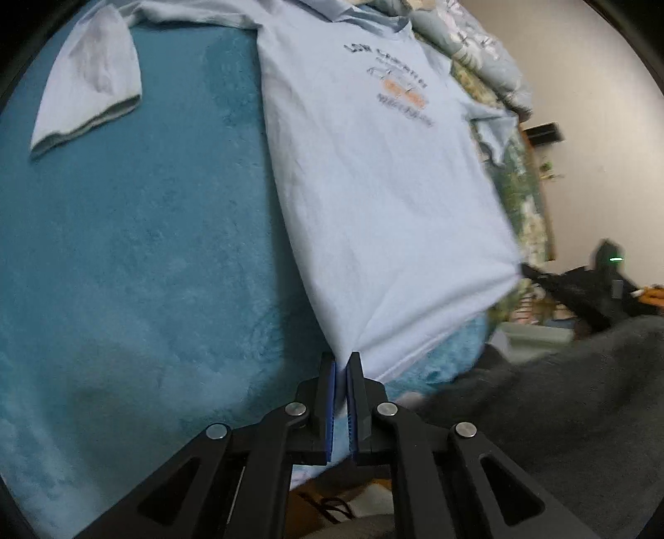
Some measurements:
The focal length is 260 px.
Input: In terms of depth, which comes first from the camera: the spot at pixel (458, 117) or the light blue shirt near (373, 199)?
Output: the light blue shirt near (373, 199)
Input: Estimate, in the real 3D scene, the distance from the light blue shirt near (373, 199) to the spot at pixel (342, 184). I need it in millimeters. Roughly is fine.
Output: roughly 33 millimeters
Input: What is the depth value of the spot at pixel (357, 215) in millimeters? Roughly is fine.
Output: roughly 187 millimeters
Input: Tell me which of the spot at pixel (513, 109) and the spot at pixel (354, 191) sits nearer to the lens.
Output: the spot at pixel (354, 191)
Input: Calculate the distance from the spot at pixel (513, 109) to the spot at pixel (354, 191). I need it in millimeters. Roughly is fine.
Output: roughly 1054 millimeters
